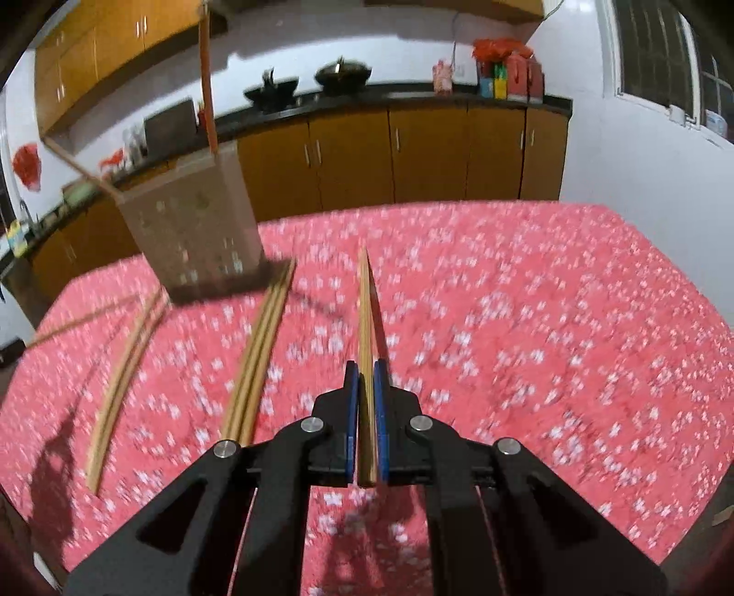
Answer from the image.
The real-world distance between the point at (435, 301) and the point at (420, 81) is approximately 191 centimetres.
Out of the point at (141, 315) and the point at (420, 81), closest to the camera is the point at (141, 315).
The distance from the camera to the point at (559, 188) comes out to 148 centimetres.
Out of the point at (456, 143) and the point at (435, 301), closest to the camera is the point at (435, 301).
